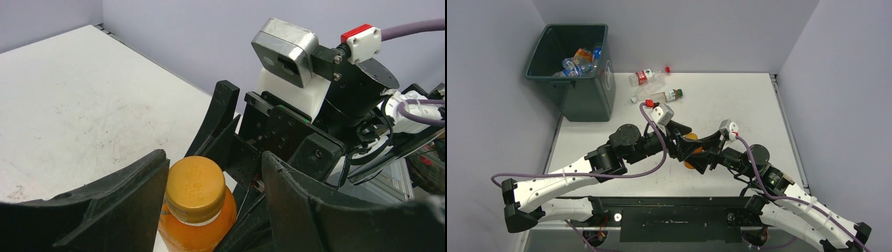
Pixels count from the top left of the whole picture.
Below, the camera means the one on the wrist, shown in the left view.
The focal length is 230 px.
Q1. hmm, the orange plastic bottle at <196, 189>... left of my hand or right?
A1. left

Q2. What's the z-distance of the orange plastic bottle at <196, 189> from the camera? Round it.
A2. 14 cm

